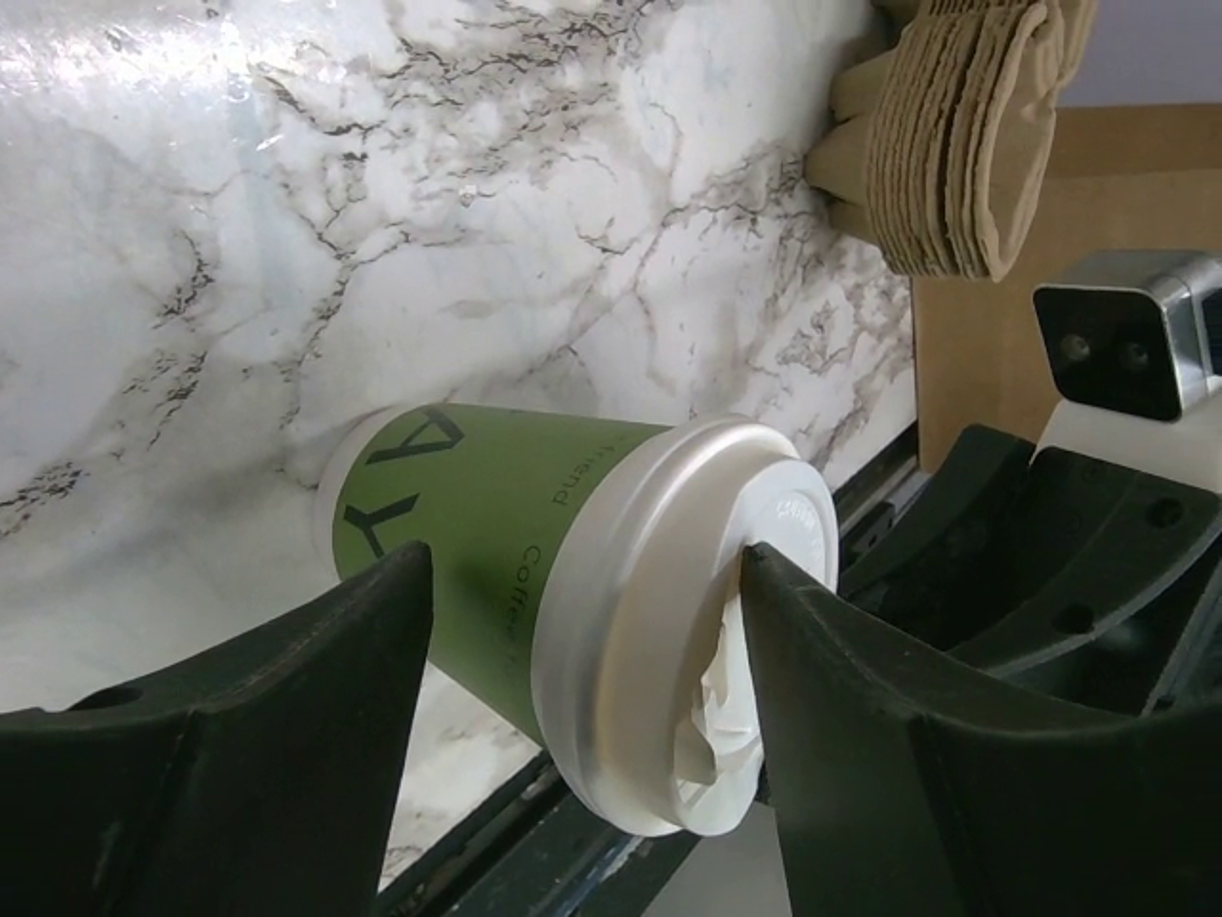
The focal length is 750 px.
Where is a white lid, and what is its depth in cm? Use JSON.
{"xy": [642, 688], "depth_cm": 13.1}
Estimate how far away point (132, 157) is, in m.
0.152
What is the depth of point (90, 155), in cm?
14.6
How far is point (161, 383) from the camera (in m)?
0.165
